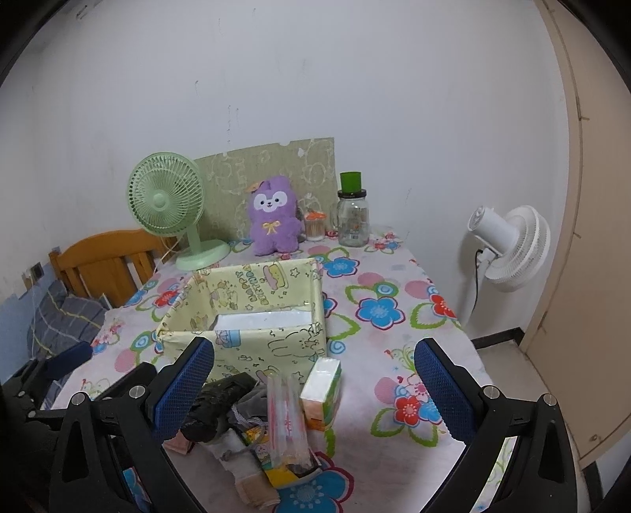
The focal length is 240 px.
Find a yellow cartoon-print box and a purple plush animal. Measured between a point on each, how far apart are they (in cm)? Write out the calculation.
Yellow cartoon-print box: at (261, 314), depth: about 38.9 cm
Purple plush animal: at (275, 230), depth: about 60.3 cm
Gap across the image: about 17.3 cm
Depth gap = 60.3 - 38.9 = 21.4 cm
Straight-line distance = sqrt(gap across the image^2 + depth gap^2) = sqrt(17.3^2 + 21.4^2) = 27.5 cm
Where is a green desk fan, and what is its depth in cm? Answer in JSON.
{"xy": [165, 189], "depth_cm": 45.6}
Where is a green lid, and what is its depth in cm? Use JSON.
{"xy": [351, 178], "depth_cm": 54.4}
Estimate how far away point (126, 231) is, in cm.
70.3
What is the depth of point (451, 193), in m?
0.675
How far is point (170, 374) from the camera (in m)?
0.075
